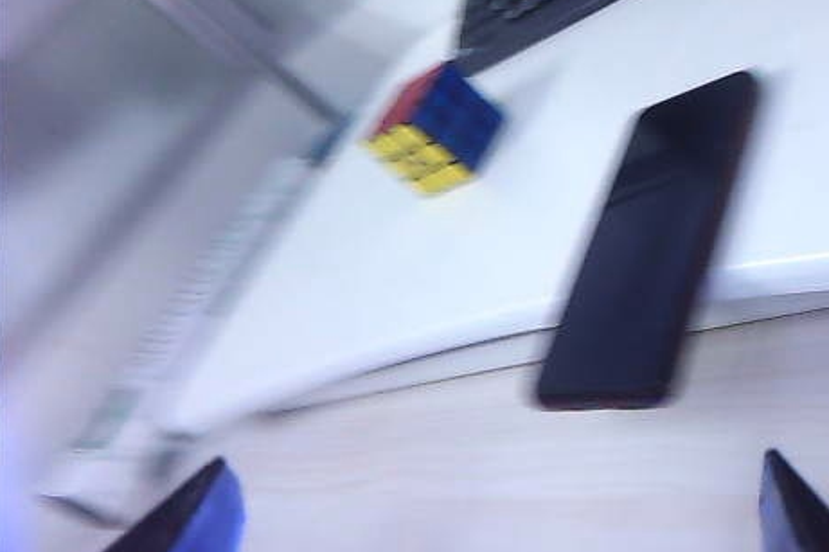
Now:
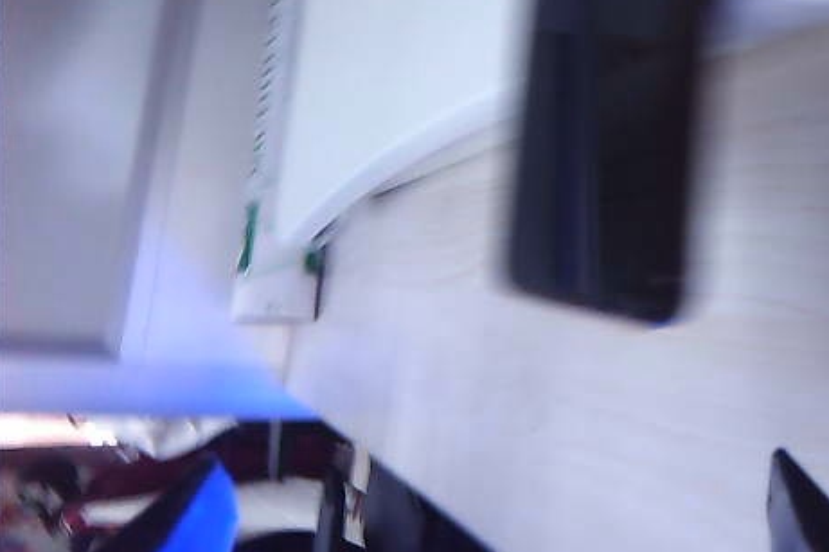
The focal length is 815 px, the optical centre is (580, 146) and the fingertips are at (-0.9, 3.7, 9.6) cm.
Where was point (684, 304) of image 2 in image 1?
[668, 397]
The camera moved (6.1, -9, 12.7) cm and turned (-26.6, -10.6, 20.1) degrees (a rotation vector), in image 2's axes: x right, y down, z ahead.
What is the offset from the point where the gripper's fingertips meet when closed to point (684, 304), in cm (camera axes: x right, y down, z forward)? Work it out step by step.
In image 1: (668, 397)
Lens distortion: small
Without the rotation = (668, 397) rotated by (26.6, 10.6, -20.1) degrees = (838, -55)
Parallax in y = -55 - 304 = -359 px
Pixels from centre = -55 - 146 = -201 px
Depth = (focal length × move down - pixels from centre × move ahead) / parallax = (815 × (-9) - (-201) × 12.7) / (-359) = (-7335 - (-2552.7)) / (-359) = -4782.3 / (-359) = 13.3 cm
Right of the camera = (x - centre x) × depth / focal length = (684 - 580) × 13.3 / 815 = 1.7 cm
Down from the camera = (y - centre y) × depth / focal length = (304 - 146) × 13.3 / 815 = 2.6 cm
Offset = (right, down, depth) - fingertips = (1.7, 2.6, 13.3) - (-0.9, 3.7, 9.6) = (2.6, -1.1, 3.7) cm
Between the fingers? no
